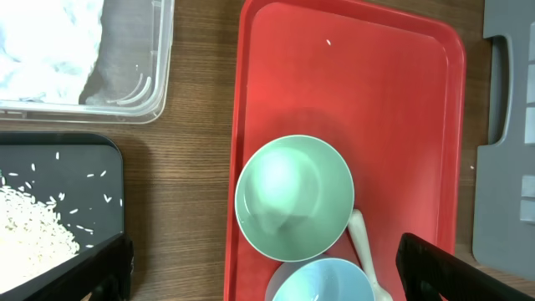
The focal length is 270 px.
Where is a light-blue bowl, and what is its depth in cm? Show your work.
Location: (326, 278)
Edge pixels: (272, 278), (366, 278)
Size in the image = 366 − 272 = 94 px
Physical size ≈ 9.6 cm
Distance = focal length × physical size ÷ size in the image = 270 × 9.6 ÷ 94 = 27.6 cm
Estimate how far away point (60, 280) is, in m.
0.063
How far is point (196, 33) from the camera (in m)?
0.272
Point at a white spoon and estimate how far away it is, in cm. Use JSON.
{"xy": [357, 227], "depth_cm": 31.4}
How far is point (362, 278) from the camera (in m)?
0.274
